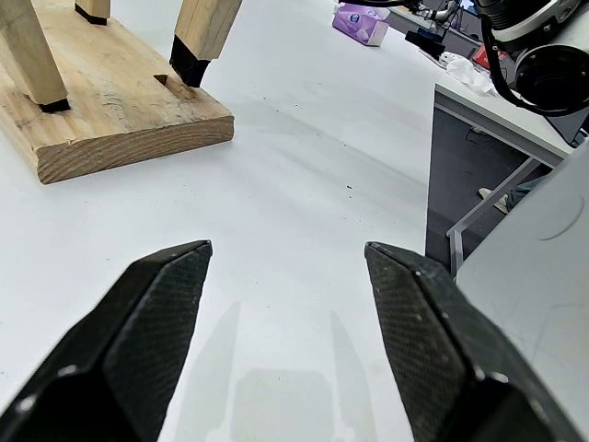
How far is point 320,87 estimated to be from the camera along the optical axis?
1.348 ft

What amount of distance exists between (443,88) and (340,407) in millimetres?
824

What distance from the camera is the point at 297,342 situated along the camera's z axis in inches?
5.86

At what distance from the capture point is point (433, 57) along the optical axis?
962mm

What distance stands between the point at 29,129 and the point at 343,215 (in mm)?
207

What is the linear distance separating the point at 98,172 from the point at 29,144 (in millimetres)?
37

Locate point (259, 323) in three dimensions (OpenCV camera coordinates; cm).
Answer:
(-1.9, 4.7, 14.9)

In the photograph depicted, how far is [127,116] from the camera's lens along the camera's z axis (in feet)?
0.60

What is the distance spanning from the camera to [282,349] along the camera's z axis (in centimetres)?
14.4

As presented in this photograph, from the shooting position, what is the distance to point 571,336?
79mm

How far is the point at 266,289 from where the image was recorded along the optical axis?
16.3 cm

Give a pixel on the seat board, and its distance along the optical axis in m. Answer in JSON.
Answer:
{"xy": [102, 110], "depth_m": 0.178}

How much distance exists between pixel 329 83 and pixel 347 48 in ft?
0.96

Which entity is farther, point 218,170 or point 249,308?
point 218,170

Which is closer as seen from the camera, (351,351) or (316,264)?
(351,351)

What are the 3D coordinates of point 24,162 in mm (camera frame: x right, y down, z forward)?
(-160, -43, 164)

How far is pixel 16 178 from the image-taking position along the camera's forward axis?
15.5cm

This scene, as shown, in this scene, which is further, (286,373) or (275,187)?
(275,187)
